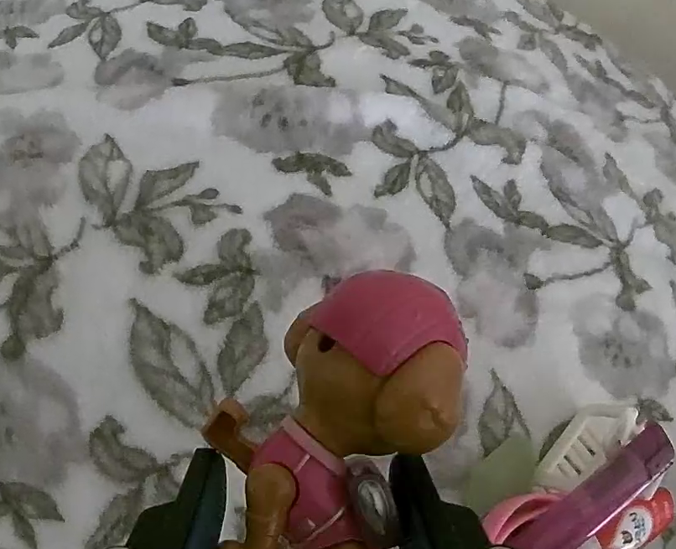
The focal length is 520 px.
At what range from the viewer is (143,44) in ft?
0.85

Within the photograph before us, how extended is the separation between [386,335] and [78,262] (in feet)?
0.51

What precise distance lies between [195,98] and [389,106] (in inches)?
3.94

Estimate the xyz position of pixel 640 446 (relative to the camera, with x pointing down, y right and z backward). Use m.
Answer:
(0.059, 0.112, -0.157)

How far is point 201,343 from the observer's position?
19.5 cm

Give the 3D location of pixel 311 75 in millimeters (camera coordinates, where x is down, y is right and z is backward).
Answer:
(-110, -13, -270)

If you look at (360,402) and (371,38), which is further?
(371,38)

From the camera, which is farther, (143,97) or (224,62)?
(224,62)

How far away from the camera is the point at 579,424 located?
0.21m

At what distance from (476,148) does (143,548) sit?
252mm

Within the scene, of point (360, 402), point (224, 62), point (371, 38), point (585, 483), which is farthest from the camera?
point (371, 38)

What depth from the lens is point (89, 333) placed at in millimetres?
186

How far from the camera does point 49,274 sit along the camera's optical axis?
19.2cm

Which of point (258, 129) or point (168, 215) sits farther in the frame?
point (258, 129)

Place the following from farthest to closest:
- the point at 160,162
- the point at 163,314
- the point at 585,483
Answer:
the point at 160,162 → the point at 163,314 → the point at 585,483

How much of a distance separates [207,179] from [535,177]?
176 millimetres

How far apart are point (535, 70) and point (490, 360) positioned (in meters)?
0.22

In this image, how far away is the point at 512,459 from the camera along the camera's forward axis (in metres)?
0.20

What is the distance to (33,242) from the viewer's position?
19.6 cm

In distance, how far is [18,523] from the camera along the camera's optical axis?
0.15 metres

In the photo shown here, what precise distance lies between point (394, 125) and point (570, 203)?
0.11m

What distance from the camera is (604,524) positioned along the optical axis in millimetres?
154

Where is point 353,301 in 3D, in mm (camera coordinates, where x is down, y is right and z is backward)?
(5, 3, -102)
